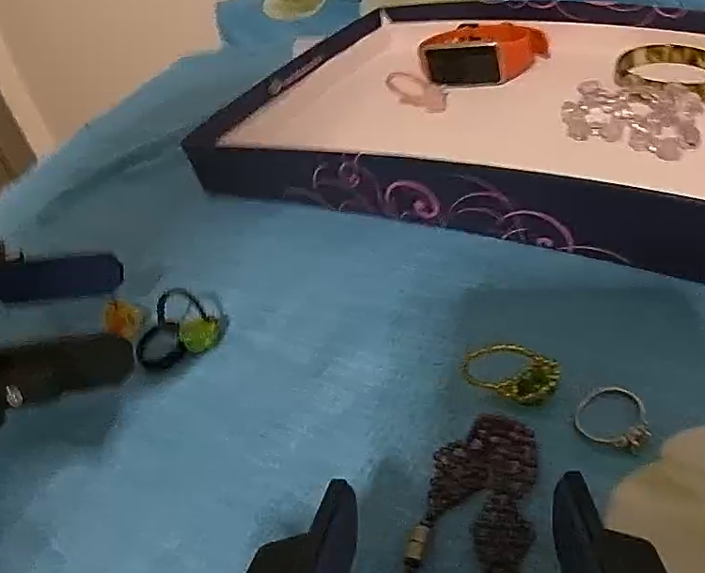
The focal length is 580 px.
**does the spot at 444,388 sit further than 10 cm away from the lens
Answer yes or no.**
yes

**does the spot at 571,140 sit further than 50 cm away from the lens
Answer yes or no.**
no

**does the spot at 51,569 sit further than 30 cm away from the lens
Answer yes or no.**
no

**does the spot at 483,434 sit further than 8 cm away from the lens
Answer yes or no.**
yes

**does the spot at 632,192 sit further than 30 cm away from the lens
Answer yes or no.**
no

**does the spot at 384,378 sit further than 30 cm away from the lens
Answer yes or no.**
no

